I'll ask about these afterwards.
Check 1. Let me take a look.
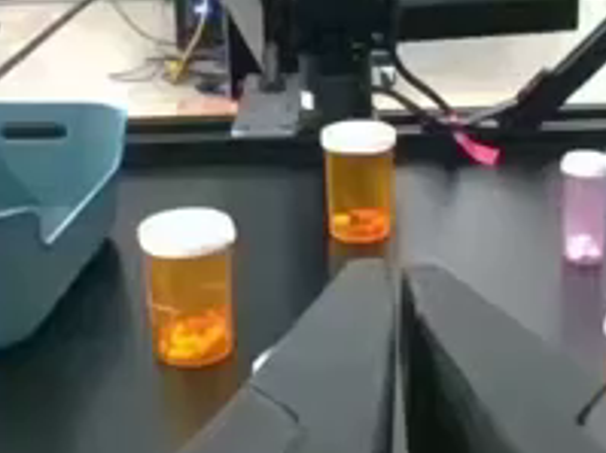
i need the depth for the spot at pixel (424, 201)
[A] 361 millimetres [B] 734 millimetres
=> [B] 734 millimetres
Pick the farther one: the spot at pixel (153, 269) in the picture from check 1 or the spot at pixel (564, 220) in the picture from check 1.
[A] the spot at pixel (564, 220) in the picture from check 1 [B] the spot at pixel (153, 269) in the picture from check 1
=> [A] the spot at pixel (564, 220) in the picture from check 1
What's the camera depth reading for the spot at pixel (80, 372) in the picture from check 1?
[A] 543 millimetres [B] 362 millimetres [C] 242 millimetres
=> [A] 543 millimetres
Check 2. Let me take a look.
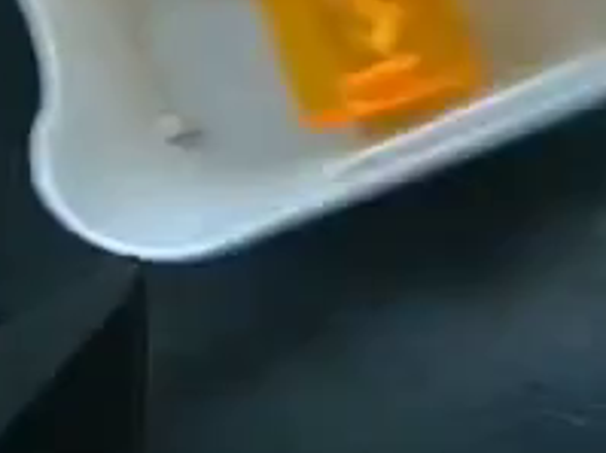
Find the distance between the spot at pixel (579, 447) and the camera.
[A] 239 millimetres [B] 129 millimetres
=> [A] 239 millimetres
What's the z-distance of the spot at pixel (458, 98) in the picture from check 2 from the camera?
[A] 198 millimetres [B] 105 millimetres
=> [A] 198 millimetres
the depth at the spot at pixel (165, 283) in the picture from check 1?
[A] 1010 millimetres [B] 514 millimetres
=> [B] 514 millimetres
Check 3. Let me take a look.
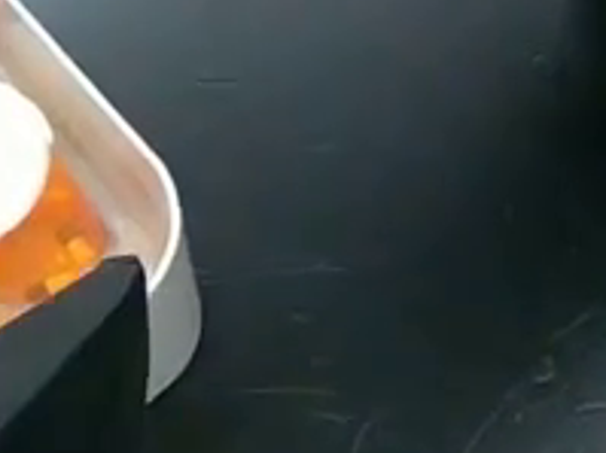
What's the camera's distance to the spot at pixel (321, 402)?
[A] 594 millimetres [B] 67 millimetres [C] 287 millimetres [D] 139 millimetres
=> [C] 287 millimetres
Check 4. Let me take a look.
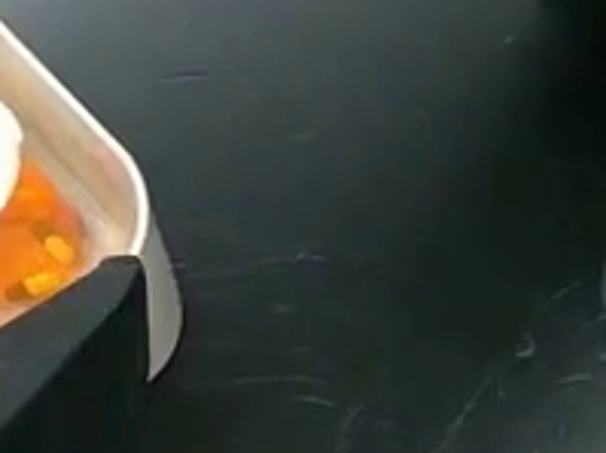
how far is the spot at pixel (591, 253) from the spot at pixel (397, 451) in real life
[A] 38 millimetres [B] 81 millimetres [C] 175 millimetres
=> [B] 81 millimetres
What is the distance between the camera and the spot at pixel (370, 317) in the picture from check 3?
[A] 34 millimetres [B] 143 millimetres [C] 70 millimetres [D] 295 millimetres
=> [D] 295 millimetres
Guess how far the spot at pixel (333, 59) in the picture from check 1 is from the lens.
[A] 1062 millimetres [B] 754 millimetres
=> [B] 754 millimetres
